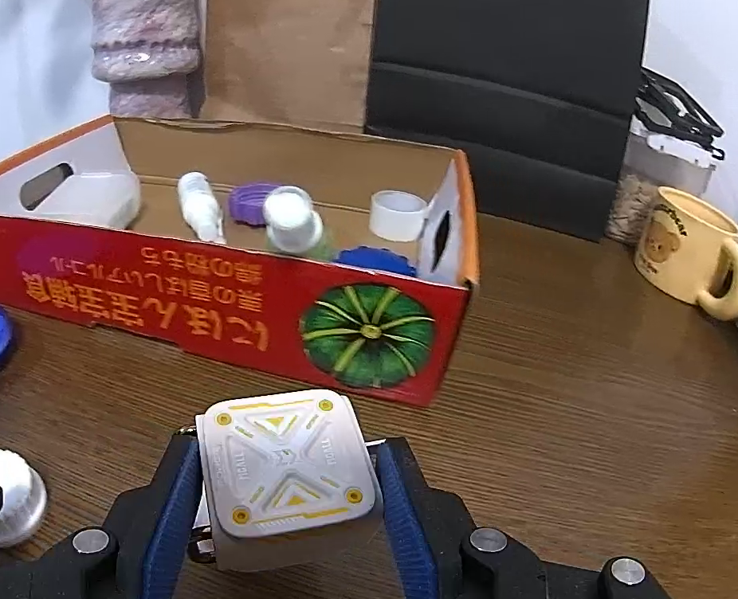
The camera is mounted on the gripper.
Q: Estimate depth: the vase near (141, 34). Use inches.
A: 17.0 inches
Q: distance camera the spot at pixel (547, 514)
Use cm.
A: 18.9 centimetres
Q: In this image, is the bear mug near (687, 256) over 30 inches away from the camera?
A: No
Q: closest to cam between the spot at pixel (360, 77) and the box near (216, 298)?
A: The box near (216, 298)
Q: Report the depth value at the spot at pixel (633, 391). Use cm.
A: 26.6 centimetres
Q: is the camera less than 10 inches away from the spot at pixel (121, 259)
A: Yes
